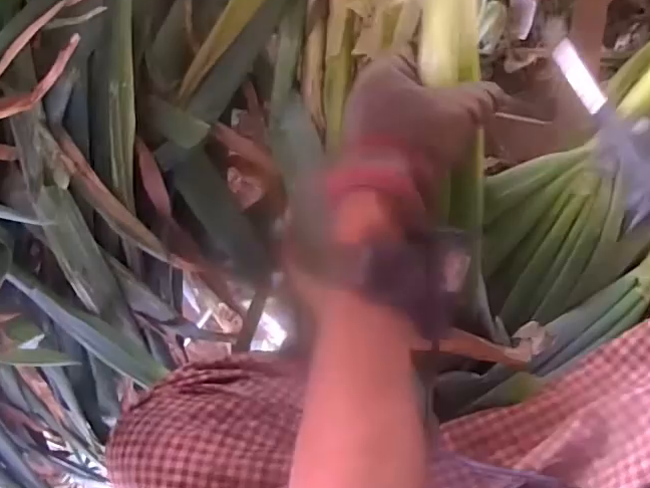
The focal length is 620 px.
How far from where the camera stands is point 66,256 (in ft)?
1.533

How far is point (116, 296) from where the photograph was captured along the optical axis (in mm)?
506

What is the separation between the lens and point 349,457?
0.302 m

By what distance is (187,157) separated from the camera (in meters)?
0.551

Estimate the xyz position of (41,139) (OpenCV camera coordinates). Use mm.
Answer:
(-225, -75, 437)

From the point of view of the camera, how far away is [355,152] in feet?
1.149

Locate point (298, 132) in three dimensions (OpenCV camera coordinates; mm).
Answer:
(-24, -95, 523)

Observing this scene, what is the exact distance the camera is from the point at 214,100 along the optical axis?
52.8cm

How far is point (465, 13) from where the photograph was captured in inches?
15.73

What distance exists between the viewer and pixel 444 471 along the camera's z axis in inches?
15.03

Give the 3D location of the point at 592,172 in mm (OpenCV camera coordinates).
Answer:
(214, -58, 459)

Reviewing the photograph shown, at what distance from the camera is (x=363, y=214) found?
339 millimetres
